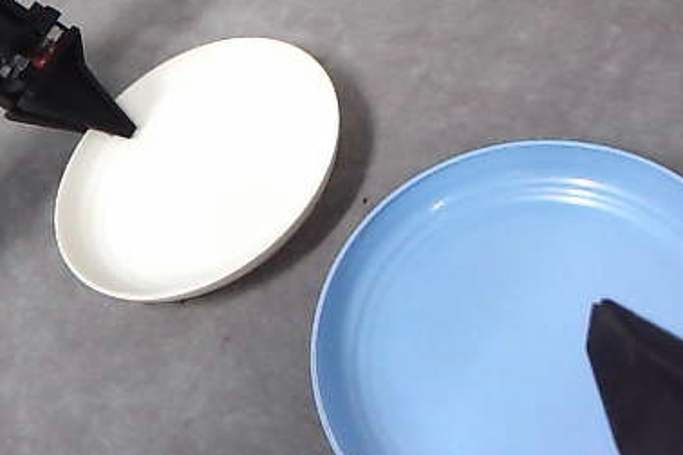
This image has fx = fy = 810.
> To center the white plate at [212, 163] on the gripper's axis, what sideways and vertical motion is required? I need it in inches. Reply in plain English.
Aligning the claw with the white plate at [212, 163] in the gripper's own frame takes 1.9in to the left and 5.3in down.
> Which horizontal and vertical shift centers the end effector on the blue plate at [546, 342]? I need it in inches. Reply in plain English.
Move 4.6in to the right and 5.9in down to align with the blue plate at [546, 342].
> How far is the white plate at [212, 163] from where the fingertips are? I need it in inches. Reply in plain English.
About 15.8in from the white plate at [212, 163].
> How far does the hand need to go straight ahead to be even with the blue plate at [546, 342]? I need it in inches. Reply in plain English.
8.1in from the fingertips.
